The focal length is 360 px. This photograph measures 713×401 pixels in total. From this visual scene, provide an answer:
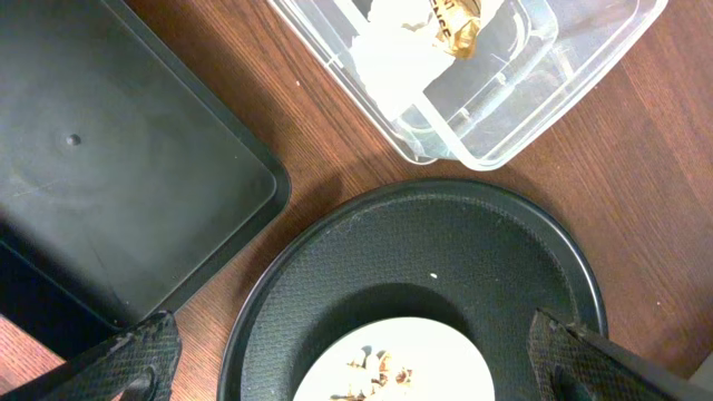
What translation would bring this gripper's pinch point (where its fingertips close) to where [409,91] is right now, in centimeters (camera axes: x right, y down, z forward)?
(3.0, -9.5, 10.6)

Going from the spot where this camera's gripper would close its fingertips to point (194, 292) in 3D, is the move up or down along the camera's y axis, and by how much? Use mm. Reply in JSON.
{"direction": "down", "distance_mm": 34}

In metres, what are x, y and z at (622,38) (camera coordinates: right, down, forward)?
(0.172, -0.106, 0.232)

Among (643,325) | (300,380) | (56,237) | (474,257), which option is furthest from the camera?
(643,325)

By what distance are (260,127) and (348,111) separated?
72 mm

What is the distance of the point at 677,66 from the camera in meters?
0.369

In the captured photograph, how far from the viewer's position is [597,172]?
0.359m

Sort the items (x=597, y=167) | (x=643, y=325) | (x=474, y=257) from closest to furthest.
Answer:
(x=474, y=257) < (x=597, y=167) < (x=643, y=325)

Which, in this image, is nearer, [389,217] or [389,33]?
[389,33]

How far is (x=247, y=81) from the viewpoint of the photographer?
27.8cm

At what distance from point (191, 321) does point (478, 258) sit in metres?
0.251

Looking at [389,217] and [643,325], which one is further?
[643,325]

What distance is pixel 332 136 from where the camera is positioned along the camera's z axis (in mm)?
296

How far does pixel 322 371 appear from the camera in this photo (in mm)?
298

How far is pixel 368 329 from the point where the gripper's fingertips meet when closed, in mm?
222

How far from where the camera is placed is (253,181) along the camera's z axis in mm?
282

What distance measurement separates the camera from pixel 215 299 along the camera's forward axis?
0.941 feet

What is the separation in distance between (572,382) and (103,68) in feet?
1.038

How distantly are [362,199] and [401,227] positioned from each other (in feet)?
0.152

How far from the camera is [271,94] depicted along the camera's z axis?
0.282 m

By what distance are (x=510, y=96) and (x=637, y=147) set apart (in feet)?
0.576

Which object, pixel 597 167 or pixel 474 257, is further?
pixel 597 167

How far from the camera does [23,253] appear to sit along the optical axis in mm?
254

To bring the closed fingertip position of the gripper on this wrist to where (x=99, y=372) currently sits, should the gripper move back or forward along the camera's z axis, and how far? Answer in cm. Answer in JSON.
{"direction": "back", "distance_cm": 2.8}

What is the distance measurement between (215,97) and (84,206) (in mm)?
124

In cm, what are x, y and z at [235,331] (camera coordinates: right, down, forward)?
(-9.5, 10.1, 28.1)

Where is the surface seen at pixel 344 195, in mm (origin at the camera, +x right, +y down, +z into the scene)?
(-10, -5, 303)
